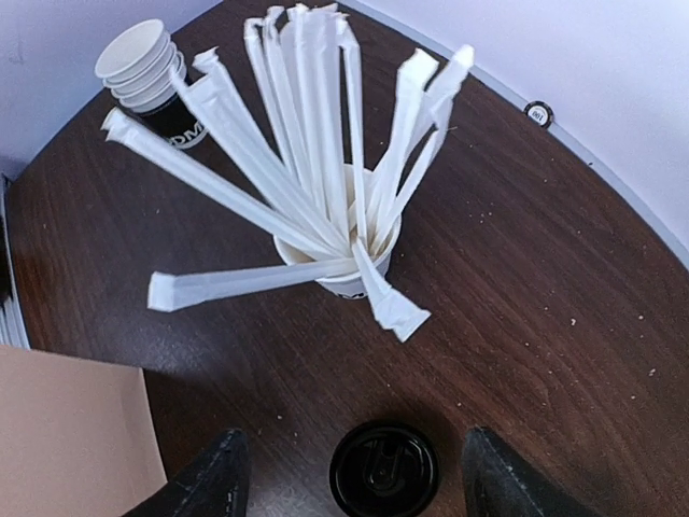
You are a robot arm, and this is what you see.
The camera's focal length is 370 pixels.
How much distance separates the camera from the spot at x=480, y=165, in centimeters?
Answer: The spot at x=480, y=165 sits about 37.1 cm away.
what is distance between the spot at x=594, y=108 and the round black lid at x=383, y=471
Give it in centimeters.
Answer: That's roughly 43.0 cm.
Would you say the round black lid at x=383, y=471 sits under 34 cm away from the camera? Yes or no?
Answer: yes
